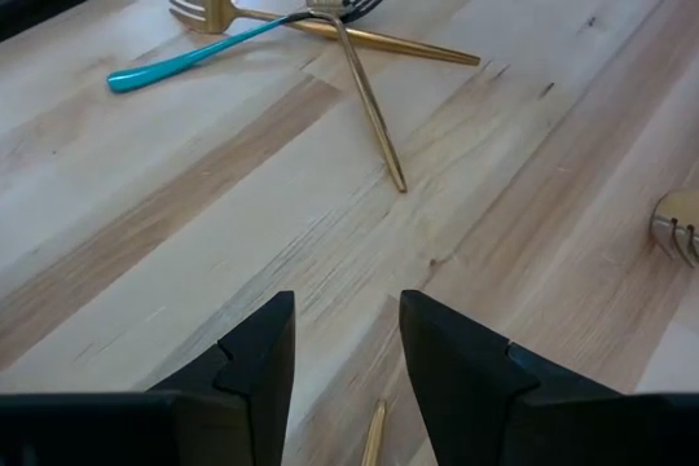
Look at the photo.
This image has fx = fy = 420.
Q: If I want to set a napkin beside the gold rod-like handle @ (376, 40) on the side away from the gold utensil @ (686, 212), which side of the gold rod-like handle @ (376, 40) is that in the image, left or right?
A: Left.
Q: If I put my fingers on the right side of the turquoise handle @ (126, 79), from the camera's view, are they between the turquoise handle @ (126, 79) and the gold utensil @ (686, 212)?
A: Yes.
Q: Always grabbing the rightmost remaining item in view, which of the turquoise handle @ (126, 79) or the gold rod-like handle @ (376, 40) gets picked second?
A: The turquoise handle.
